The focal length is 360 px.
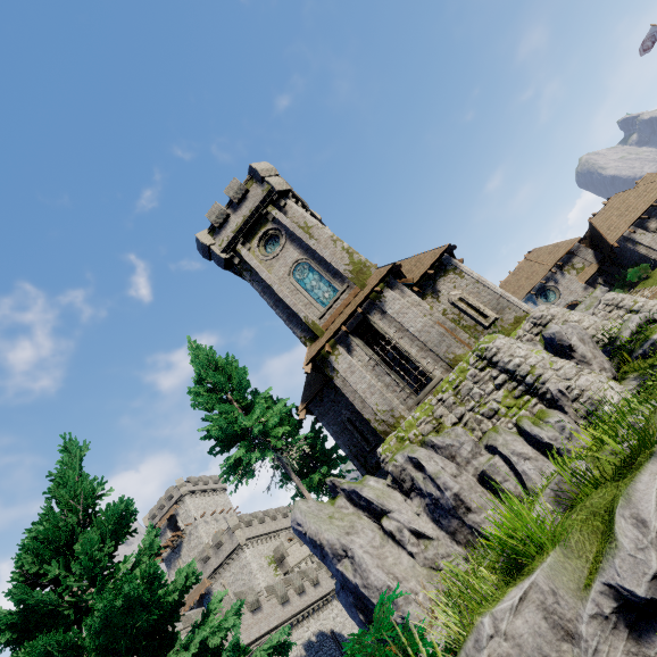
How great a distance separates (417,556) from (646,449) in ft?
33.4

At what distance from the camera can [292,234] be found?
23107 millimetres

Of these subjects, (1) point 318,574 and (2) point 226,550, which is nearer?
(1) point 318,574

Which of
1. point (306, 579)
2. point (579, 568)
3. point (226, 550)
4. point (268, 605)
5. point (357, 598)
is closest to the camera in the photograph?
point (579, 568)

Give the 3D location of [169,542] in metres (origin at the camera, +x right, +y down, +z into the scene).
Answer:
(-27.04, 36.47, 60.95)

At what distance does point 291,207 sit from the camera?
24.2 metres

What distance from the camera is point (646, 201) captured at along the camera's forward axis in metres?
29.8

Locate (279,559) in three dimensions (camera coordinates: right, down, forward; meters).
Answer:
(-6.86, 31.92, 49.63)

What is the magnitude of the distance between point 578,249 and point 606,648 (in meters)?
38.2

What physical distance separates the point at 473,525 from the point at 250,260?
1889cm

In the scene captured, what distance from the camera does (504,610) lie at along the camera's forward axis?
3679 millimetres

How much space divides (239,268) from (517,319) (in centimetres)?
1733

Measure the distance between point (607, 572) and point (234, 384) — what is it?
18162 millimetres

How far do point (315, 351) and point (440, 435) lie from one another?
306 inches

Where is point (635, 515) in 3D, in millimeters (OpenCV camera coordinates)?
(2932, 1785, 3494)

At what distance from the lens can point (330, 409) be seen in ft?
71.0

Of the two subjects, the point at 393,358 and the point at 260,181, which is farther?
the point at 260,181

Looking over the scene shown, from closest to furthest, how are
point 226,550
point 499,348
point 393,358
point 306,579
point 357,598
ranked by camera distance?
point 357,598, point 499,348, point 393,358, point 306,579, point 226,550

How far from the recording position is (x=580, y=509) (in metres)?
4.18

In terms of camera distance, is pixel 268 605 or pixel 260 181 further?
pixel 268 605

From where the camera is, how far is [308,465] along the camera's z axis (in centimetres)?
2363

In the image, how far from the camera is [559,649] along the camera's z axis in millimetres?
3451

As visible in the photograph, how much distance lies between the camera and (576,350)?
523 inches
